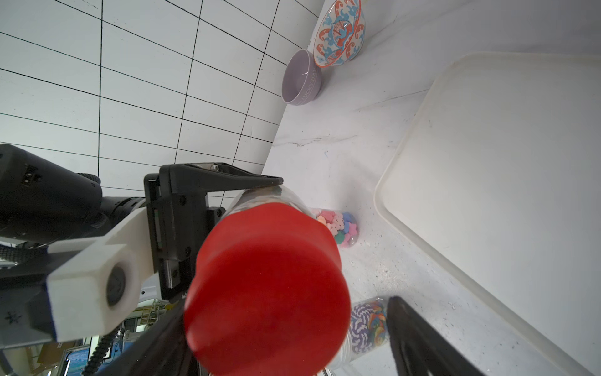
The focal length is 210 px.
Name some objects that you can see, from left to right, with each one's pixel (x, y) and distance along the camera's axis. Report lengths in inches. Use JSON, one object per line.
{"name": "purple bowl", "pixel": [302, 79], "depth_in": 20.6}
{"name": "colorful patterned bowl", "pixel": [339, 37], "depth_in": 17.6}
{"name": "jar of colorful candy", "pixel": [343, 226], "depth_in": 13.9}
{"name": "jar of colorful candy", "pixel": [367, 331], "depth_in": 10.2}

